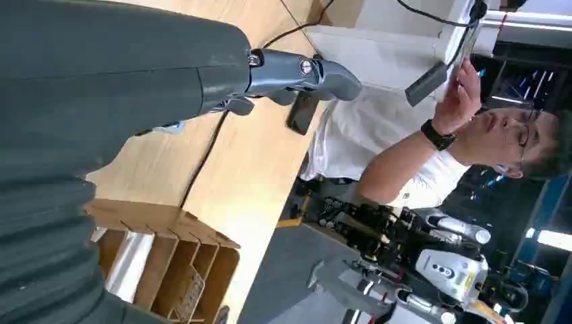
Of the spot at column 403, row 66 and the spot at column 445, row 228, the one with the larger depth is the spot at column 445, row 228.
Of the spot at column 494, row 306 and the spot at column 434, row 59, the one with the larger depth is the spot at column 494, row 306.
Of the spot at column 433, row 229 and the spot at column 406, row 69, the one with the larger depth is the spot at column 433, row 229.
Between the spot at column 494, row 306 and the spot at column 433, row 229, the distance is 0.61 meters.
